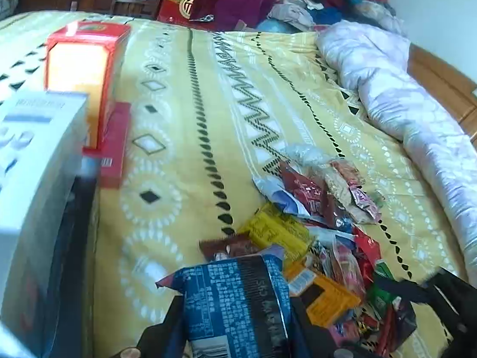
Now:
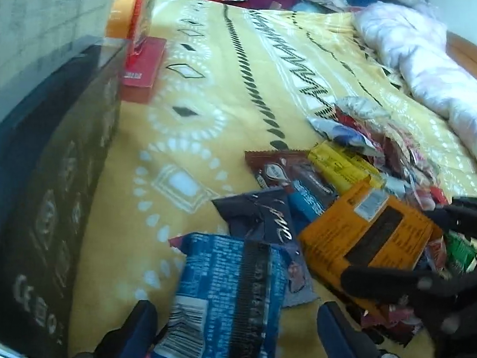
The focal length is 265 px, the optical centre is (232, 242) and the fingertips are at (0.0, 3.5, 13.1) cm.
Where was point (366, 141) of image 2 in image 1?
[298, 207]
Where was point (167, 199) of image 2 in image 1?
[144, 285]
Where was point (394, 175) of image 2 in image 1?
[326, 228]
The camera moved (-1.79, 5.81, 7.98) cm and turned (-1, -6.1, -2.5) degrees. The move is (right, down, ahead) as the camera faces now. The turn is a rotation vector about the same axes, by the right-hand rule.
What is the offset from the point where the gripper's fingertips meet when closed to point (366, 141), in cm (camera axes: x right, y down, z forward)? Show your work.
In image 1: (298, 207)
Lens distortion: too large to triangulate
Depth ~ 23.4 cm
Right of the camera ~ 13.8 cm
Down from the camera ~ -10.4 cm
Offset = (right, down, depth) - fingertips = (13.8, -10.4, 23.4) - (0.0, 3.5, 13.1) = (13.8, -13.9, 10.3) cm
Would the fingertips close on that exact spot? no
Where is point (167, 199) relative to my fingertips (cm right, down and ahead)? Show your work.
In image 1: (144, 285)
Lens distortion: small
Without the rotation = (144, 285) rotated by (1, 6.1, 2.5) degrees = (173, 276)
Disparity in y = 276 - 199 = 77 px
Pixels from centre = 276 - 242 = 34 px
Depth = (focal length * move down - pixels from centre * move ahead) / disparity = (265 * 5.81 - 34 * 7.98) / 77 = (1539.65 - 271.32) / 77 = 1268.33 / 77 = 16.5 cm
Right of the camera ~ -4.2 cm
Down from the camera ~ -2.7 cm
Offset = (right, down, depth) - fingertips = (-4.2, -2.7, 16.5) - (0.0, 3.5, 13.1) = (-4.2, -6.2, 3.4) cm
Would the fingertips close on that exact spot? no
